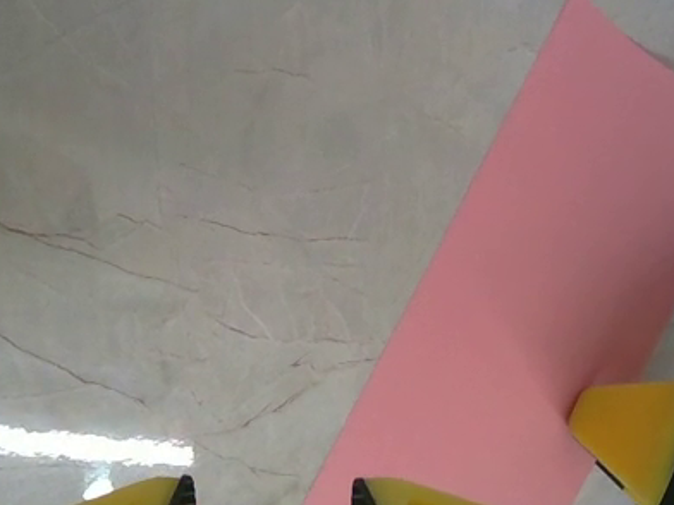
Question: Estimate depth: the paper at (x=535, y=340). Measure in cm. Digits only.
Answer: 21.7

Question: Compute the norm of the vector from the paper at (x=535, y=340) to point (x=389, y=158). Measure in cm. Digits only.
Answer: 8.9

Question: Looking at this photo, is point (x=11, y=468) farther from the camera than point (x=389, y=158)?
Answer: no

Question: Distance of point (x=12, y=461) from the lens? Measure in cm. Digits only.
Answer: 12.9

Question: Where along the depth axis is point (x=339, y=311), counting from the camera? Measure in cm. Digits only.
Answer: 16.7

Question: What depth does the camera see point (x=21, y=150) at? Measure in cm. Digits only.
Answer: 11.3

Question: How far apart are point (x=12, y=461) and point (x=21, y=150) in real space, point to point? Measure in cm. Digits only.
Answer: 6.3

Question: Tell me if point (x=220, y=328) is nearer to the camera than 26 centimeters.
Answer: yes

